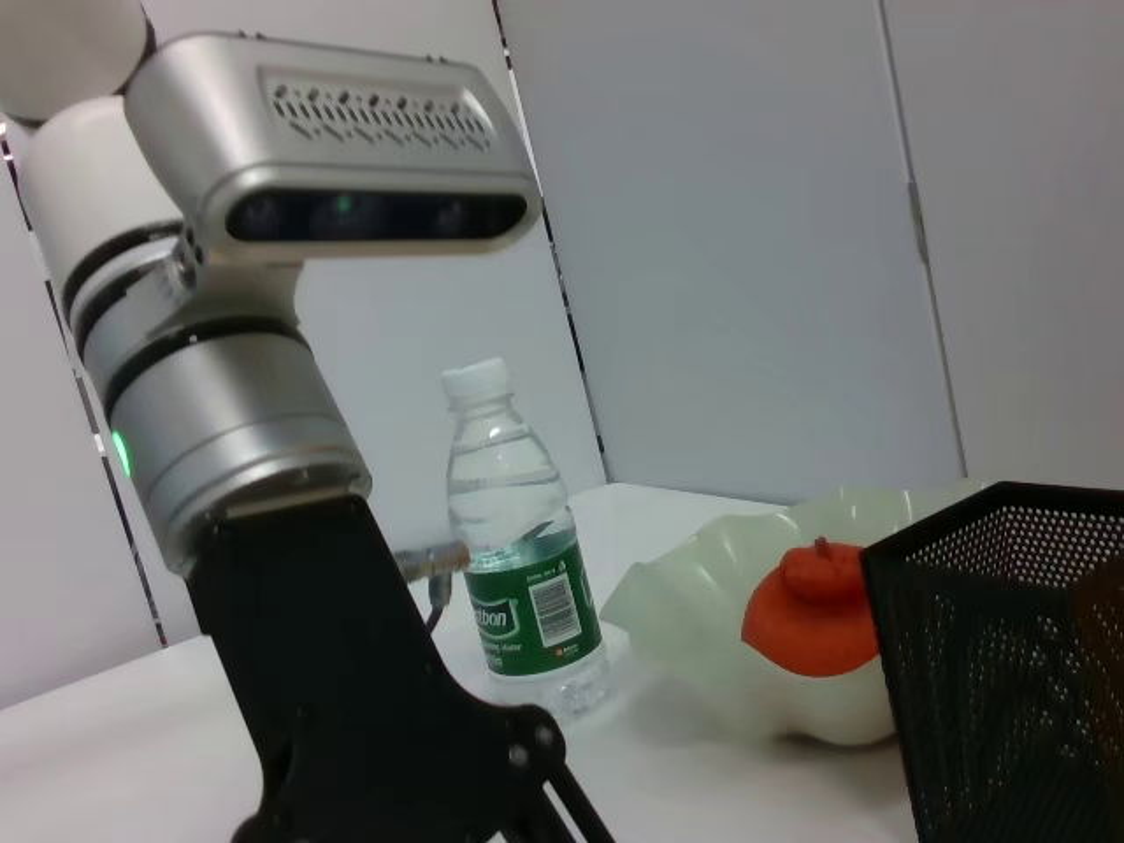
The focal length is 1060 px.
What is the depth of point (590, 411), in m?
0.995
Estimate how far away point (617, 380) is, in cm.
94.5
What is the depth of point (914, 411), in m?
0.663
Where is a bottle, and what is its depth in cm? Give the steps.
Pixel: (524, 578)
Opposite edges: (473, 365), (562, 720)
Size in pixels = √((562 - 473)² + (720 - 365)²) = 366 px
Real size ≈ 17.8 cm
Distance from the camera = focal length × real size / size in pixels = 1060 × 17.8 / 366 = 51.6 cm
